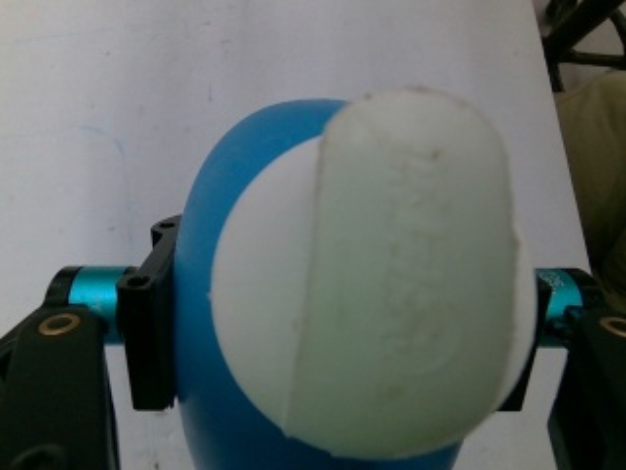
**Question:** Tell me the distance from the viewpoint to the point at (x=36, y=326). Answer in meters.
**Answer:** I'd say 0.072 meters.

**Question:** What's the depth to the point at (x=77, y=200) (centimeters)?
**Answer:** Estimated at 27.7 centimeters.

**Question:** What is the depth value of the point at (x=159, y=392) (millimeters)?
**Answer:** About 83 millimeters.

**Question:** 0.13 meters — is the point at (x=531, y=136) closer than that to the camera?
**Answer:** Nope.

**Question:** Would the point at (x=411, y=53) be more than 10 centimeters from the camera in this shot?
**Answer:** Yep.

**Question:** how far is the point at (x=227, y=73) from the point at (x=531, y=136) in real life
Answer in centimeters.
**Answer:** roughly 21.4 centimeters

